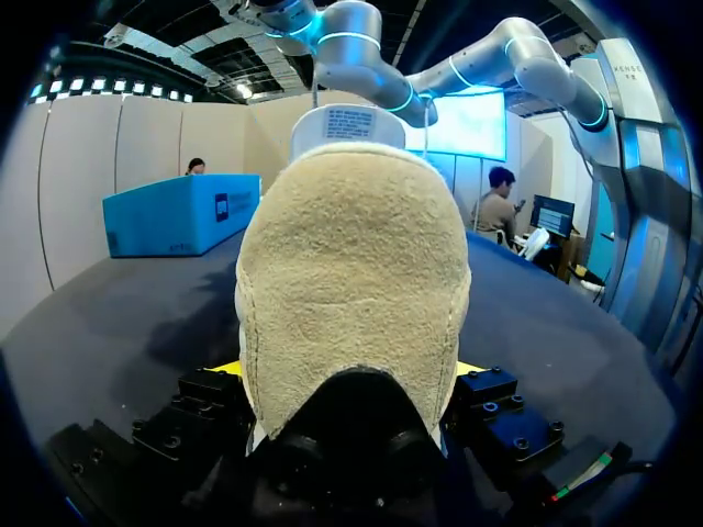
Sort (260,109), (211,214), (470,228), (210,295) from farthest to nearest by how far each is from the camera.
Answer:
(260,109)
(470,228)
(211,214)
(210,295)

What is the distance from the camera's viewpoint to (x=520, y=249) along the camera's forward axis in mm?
1643

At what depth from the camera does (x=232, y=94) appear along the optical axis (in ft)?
12.458

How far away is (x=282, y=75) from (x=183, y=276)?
5.400m

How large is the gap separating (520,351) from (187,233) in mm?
472

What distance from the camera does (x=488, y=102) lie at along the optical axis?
121.6 cm

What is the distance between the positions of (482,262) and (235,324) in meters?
0.384

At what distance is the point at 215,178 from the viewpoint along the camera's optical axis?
36.7 centimetres

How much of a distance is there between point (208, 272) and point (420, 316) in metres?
0.309

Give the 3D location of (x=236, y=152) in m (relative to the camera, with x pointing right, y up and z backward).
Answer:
(-1.308, 1.361, -2.224)

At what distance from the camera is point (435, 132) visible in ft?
5.132

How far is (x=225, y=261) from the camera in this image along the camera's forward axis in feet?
1.058

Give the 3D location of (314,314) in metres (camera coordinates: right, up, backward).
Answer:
(-0.008, -0.010, -0.053)

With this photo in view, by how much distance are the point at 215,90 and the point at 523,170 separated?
20.407 ft

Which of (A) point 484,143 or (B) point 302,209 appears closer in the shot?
(B) point 302,209

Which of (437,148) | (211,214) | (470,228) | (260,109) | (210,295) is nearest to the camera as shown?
(210,295)

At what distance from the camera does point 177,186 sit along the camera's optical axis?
28.8cm

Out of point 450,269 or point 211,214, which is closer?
point 450,269

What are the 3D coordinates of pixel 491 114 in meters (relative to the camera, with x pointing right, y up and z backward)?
(1.101, 1.197, -1.248)

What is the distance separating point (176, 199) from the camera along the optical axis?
0.297m

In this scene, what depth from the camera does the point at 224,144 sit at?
2071mm

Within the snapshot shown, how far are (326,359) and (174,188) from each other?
1.323 ft

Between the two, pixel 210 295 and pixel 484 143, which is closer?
pixel 210 295
